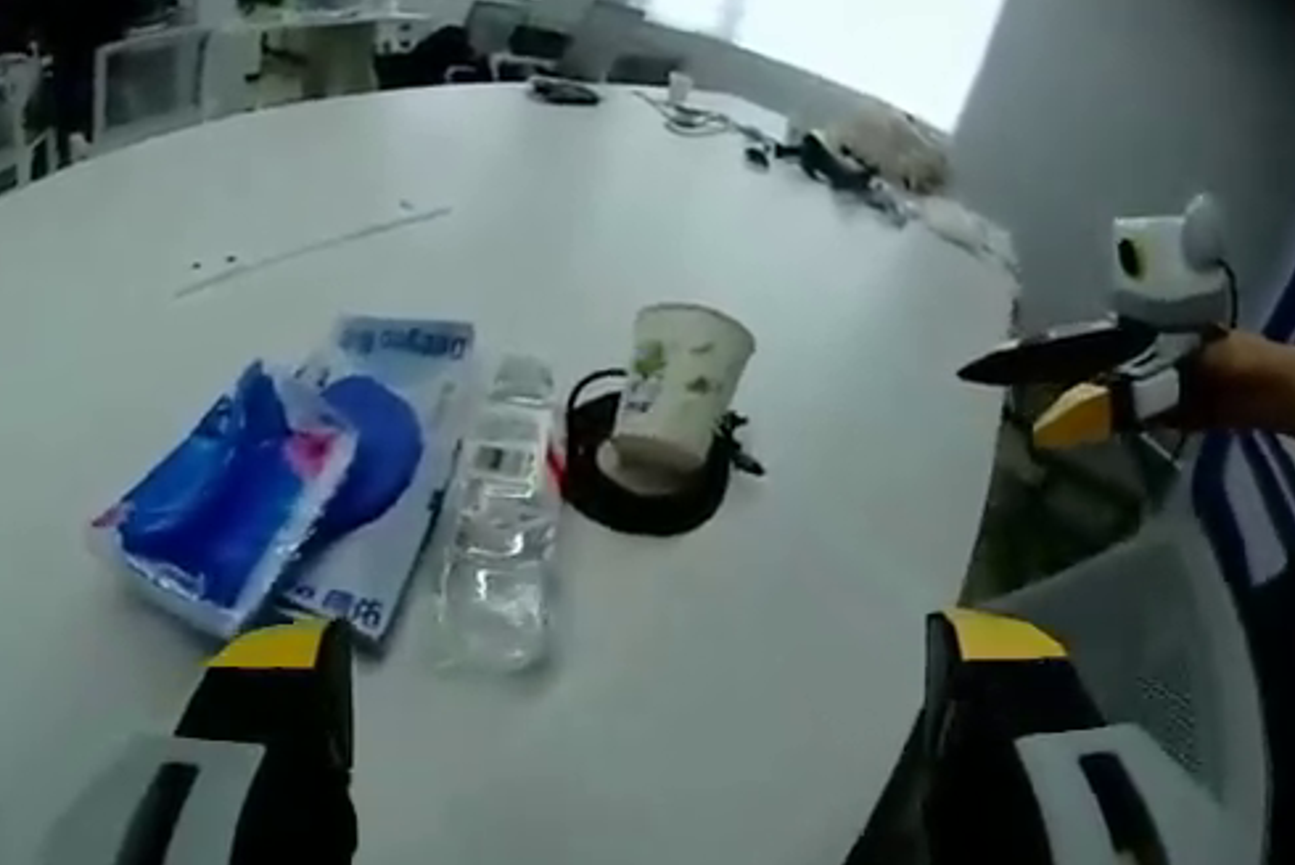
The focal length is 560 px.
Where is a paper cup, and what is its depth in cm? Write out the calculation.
Position in the image: (693, 350)
Endpoints: (666, 470), (700, 307)
Size in the image = sqrt((700 - 666)^2 + (470 - 307)^2) = 167 px
Real size ≈ 9.3 cm
Distance = focal length * real size / size in the image = 560 * 9.3 / 167 = 31.2 cm
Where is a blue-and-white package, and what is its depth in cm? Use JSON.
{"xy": [225, 514], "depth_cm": 19.1}
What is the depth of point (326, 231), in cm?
46.7
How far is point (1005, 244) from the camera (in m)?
1.050
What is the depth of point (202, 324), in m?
0.332
